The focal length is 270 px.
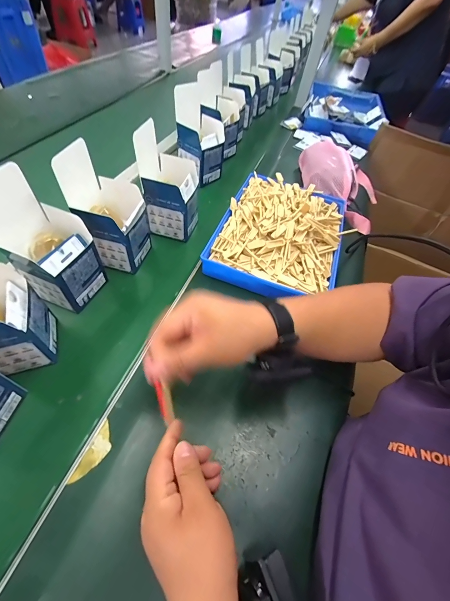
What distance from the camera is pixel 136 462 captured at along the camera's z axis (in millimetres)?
312

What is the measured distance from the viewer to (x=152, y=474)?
0.826 ft

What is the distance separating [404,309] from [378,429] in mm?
136

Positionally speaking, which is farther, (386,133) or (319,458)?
(386,133)

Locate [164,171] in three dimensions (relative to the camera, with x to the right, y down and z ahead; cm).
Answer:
(-12.0, -25.4, 52.6)

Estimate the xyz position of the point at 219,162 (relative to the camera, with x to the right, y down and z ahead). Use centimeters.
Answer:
(-1.4, -34.2, 66.4)

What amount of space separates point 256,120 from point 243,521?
3.798 ft

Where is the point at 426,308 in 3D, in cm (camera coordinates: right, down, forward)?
(21.1, 0.9, 27.9)

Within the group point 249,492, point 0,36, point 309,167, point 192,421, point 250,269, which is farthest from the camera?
point 0,36

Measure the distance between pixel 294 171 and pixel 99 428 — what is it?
767 millimetres

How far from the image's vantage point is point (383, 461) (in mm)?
242

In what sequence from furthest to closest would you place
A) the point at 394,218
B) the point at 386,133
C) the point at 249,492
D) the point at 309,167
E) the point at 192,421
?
the point at 394,218 > the point at 386,133 > the point at 309,167 > the point at 192,421 > the point at 249,492

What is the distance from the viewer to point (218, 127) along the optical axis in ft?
2.068

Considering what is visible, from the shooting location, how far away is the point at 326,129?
86.9 cm

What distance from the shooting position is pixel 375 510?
0.227 m

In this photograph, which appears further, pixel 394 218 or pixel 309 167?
pixel 394 218

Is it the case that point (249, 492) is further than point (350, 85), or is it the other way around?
point (350, 85)

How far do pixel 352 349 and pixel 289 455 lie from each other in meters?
0.157

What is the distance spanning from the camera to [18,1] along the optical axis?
1646 mm

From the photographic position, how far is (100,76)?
102.4cm

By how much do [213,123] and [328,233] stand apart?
1.274 feet

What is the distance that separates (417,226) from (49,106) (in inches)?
52.91

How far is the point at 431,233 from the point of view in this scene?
97.8cm
